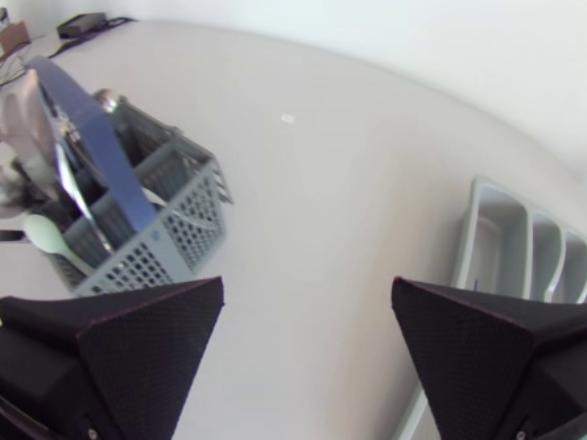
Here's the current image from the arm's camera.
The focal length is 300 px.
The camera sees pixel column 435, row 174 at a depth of fifteen inches.
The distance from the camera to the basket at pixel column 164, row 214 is eight inches.
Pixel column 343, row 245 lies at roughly thirteen inches from the camera.
